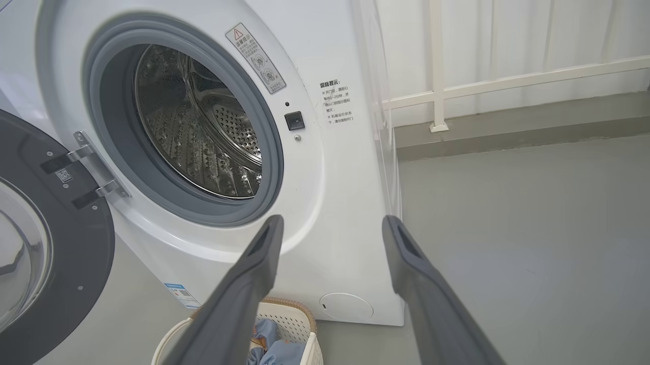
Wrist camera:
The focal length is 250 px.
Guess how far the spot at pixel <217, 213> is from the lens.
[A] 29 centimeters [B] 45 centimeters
B
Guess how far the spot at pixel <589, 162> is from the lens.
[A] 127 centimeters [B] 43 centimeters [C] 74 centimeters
C
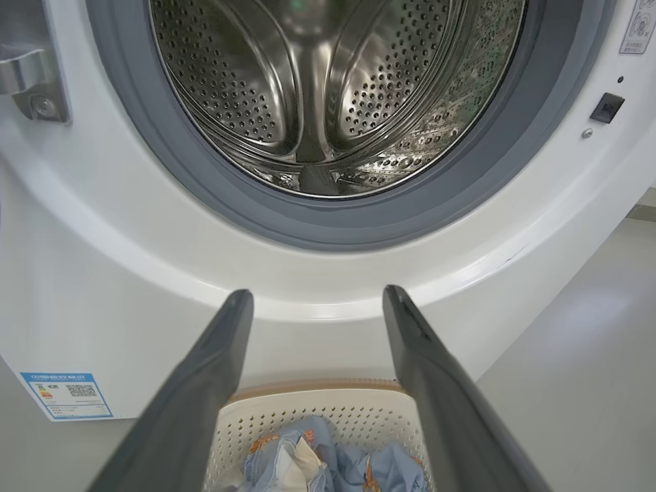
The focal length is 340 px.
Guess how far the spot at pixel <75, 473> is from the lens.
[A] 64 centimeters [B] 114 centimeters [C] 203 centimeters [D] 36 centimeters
D
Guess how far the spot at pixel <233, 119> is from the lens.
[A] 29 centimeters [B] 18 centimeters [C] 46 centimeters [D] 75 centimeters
C
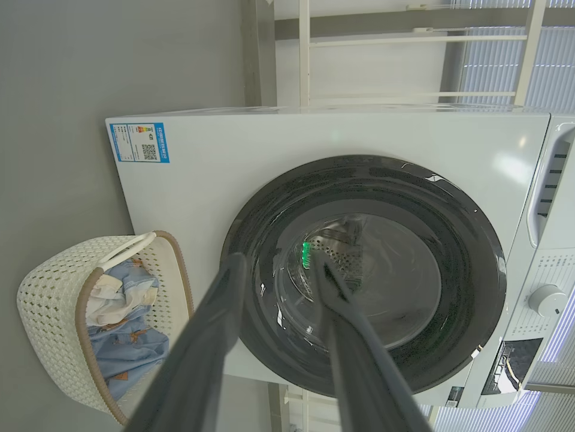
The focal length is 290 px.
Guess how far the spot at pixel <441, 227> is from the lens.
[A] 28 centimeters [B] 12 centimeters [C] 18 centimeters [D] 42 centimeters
D
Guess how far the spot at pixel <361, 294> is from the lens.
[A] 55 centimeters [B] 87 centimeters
A
